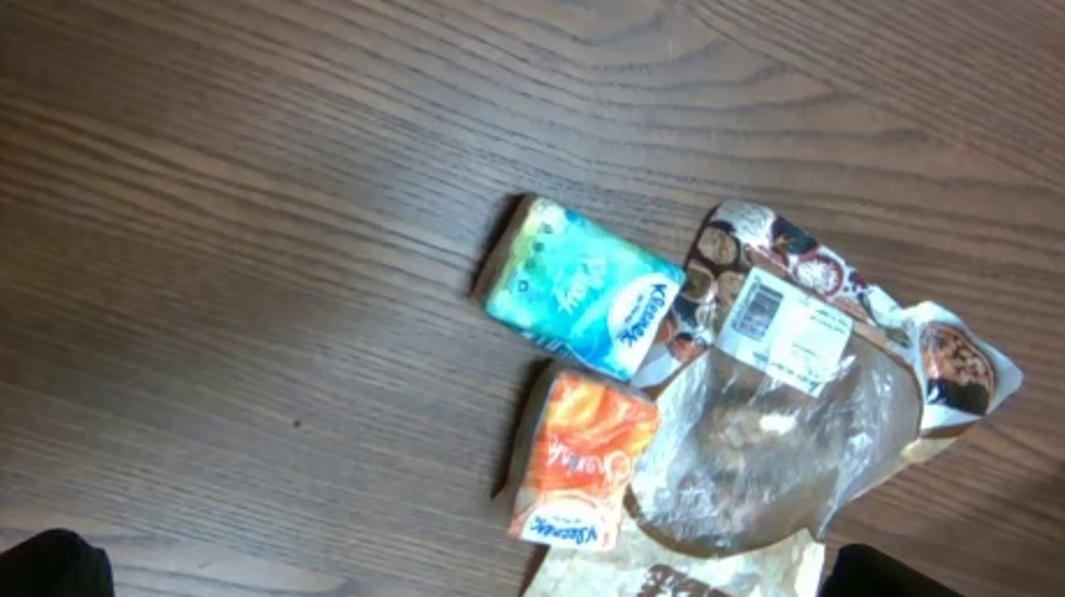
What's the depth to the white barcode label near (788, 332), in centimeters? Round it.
roughly 33 cm

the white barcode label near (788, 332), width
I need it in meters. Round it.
roughly 0.05 m

